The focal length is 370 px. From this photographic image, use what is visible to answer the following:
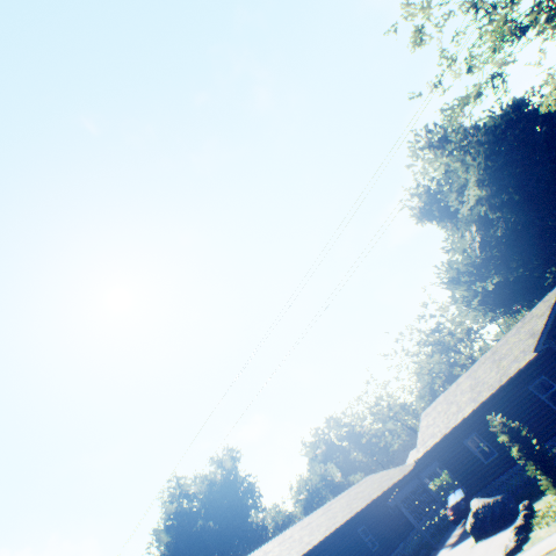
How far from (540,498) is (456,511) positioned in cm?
940

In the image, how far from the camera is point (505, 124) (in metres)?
42.4

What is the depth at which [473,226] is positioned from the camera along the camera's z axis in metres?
37.9

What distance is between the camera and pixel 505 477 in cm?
2194

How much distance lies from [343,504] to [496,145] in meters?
37.0

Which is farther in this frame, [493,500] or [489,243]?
[489,243]

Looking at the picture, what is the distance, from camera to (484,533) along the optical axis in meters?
18.0

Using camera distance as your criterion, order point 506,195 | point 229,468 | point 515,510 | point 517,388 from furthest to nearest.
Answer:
1. point 229,468
2. point 506,195
3. point 517,388
4. point 515,510

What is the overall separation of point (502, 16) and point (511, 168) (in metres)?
21.8

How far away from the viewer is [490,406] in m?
22.8

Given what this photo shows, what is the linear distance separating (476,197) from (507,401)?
2078cm

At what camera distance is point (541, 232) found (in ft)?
116

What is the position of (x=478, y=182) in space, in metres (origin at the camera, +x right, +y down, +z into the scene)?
(18.17, -8.46, 37.03)

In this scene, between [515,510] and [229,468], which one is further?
[229,468]

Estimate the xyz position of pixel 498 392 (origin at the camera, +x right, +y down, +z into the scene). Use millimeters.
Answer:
(12775, 6909, 22607)

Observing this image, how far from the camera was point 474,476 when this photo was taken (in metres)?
22.8

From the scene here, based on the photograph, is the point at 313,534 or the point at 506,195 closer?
the point at 313,534

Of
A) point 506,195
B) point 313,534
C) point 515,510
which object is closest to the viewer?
point 515,510

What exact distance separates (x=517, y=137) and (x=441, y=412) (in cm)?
3085

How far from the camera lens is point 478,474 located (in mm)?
22693

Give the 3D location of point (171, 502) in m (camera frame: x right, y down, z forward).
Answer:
(-22.70, 47.35, 72.47)

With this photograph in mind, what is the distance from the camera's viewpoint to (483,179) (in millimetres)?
36731

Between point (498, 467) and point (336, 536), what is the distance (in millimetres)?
11626
